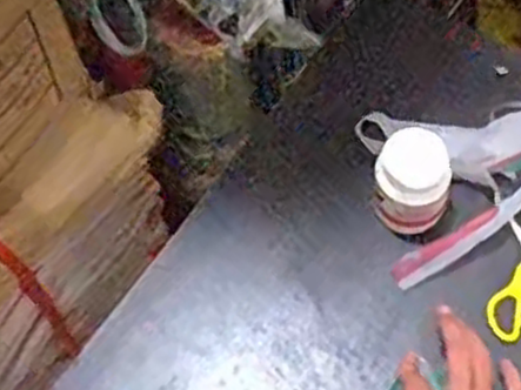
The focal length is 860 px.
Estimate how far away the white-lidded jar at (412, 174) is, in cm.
68.4
